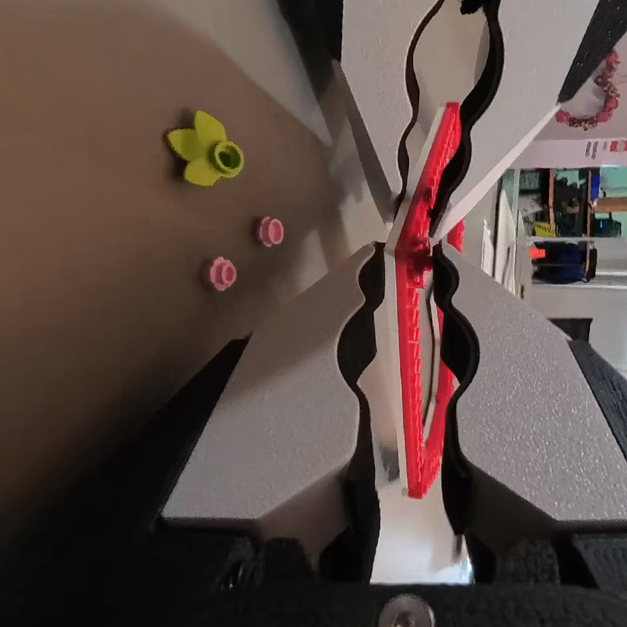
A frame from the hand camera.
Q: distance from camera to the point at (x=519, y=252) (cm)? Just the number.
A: 59.5
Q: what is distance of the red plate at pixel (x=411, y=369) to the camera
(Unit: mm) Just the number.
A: 164
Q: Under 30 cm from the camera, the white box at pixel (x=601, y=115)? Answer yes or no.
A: no
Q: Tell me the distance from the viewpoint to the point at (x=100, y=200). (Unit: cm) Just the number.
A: 9.2
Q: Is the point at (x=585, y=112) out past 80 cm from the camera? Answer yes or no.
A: no
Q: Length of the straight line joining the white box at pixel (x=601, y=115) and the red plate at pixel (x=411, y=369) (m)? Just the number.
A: 0.459
